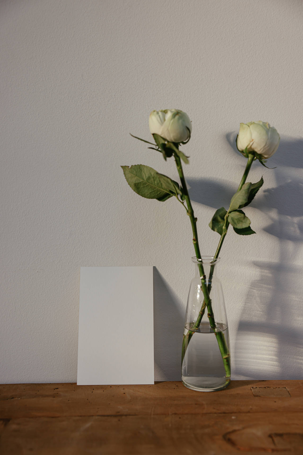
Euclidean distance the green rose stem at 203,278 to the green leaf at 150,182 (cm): 13.7
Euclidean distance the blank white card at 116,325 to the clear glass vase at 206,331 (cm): 12.3
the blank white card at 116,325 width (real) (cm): 9.9
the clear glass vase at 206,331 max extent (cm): 16.9
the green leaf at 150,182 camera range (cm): 56.6
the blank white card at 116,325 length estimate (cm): 15.6
